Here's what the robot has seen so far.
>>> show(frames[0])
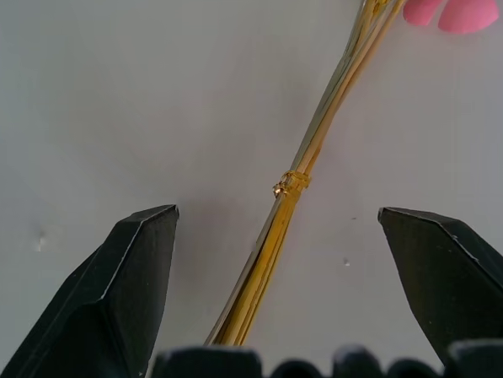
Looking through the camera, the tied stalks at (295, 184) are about 0.102m away.
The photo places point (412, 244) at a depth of 0.085m.
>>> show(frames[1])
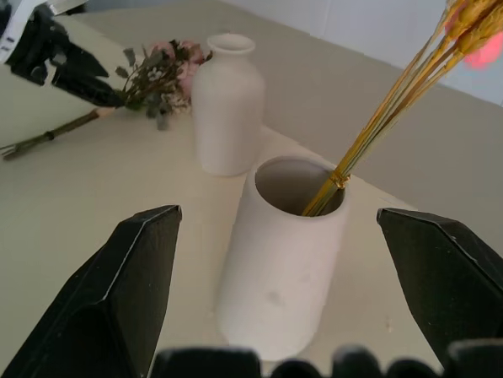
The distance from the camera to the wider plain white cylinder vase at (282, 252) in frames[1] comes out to 0.173m.
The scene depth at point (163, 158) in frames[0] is 0.115m.
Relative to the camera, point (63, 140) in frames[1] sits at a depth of 0.399m.
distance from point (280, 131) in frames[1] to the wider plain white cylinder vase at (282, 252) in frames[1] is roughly 0.314m
